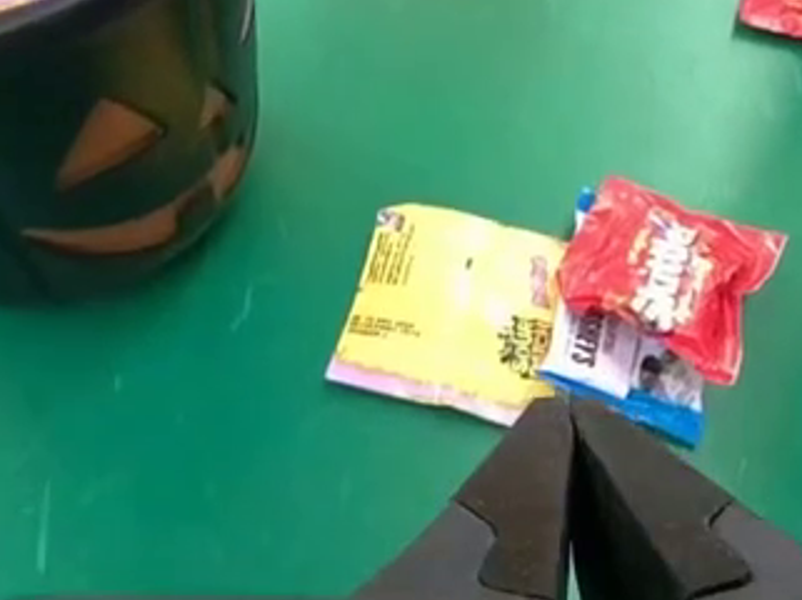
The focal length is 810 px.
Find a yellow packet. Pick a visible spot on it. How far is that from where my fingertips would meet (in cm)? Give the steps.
Where the fingertips would meet: pixel (575, 438), depth ≈ 11.0 cm
Yellow packet: pixel (453, 311), depth ≈ 28.7 cm
Forward = object depth - fingertip depth = 28.7 - 11.0 = 17.7 cm
Right of the fingertips ≈ -2.7 cm
Down from the fingertips ≈ -1.4 cm
Total distance = √(forward² + right² + down²) = √(17.7² + (-2.7)² + (-1.4)²) = 18.0 cm
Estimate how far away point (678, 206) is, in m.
0.326
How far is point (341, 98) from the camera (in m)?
0.342
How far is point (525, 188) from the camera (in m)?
0.330
